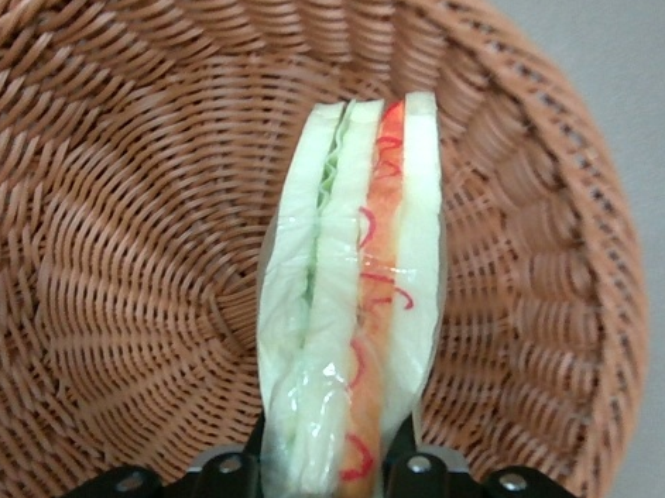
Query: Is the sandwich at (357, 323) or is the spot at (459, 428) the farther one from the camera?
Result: The spot at (459, 428)
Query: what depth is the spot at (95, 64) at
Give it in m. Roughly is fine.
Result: 0.23 metres
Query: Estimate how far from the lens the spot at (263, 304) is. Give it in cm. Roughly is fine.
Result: 15 centimetres
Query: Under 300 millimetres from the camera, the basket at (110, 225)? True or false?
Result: True
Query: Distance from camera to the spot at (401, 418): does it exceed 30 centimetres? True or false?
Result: False
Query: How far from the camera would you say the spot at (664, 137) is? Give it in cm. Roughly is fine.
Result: 22 centimetres
